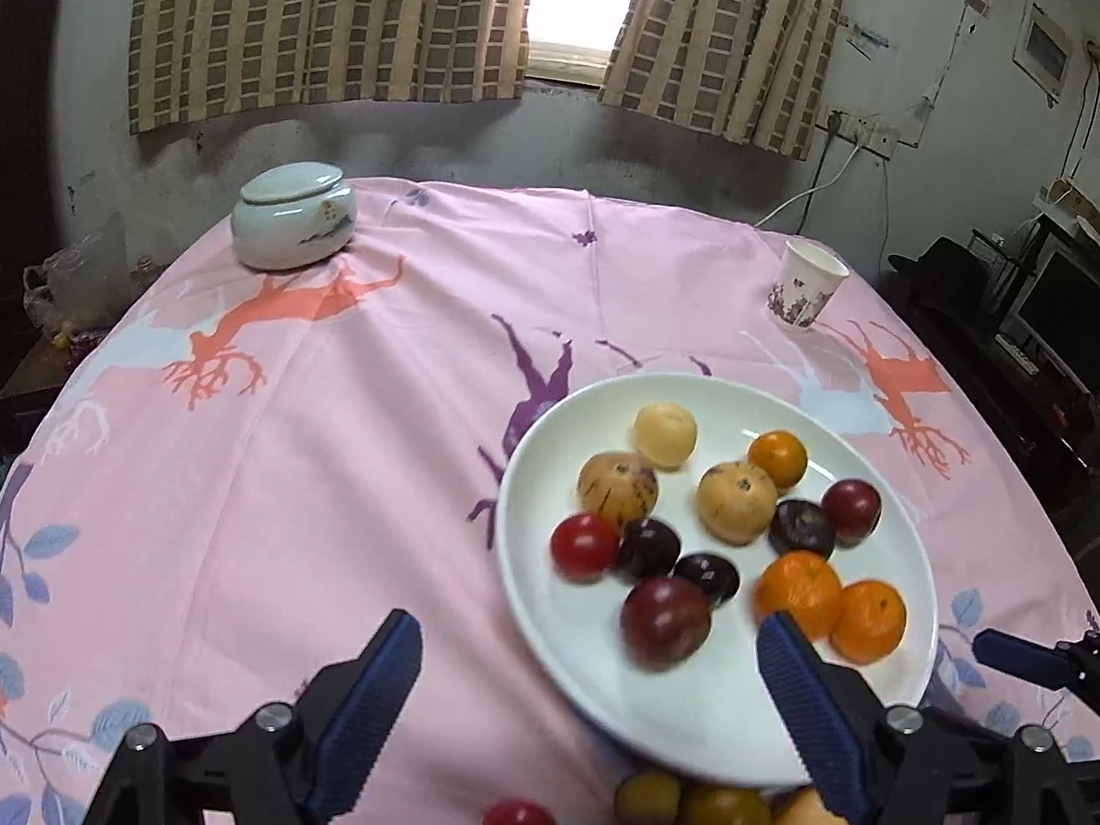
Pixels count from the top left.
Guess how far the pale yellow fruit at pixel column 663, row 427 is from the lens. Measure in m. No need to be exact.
~0.29 m.

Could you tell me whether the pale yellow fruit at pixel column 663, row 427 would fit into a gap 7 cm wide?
Yes.

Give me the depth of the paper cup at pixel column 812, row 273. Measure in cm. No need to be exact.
~43 cm.

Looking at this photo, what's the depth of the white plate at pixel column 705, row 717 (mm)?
~211 mm.

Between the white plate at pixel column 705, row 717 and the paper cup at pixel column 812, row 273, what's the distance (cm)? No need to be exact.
~41 cm.

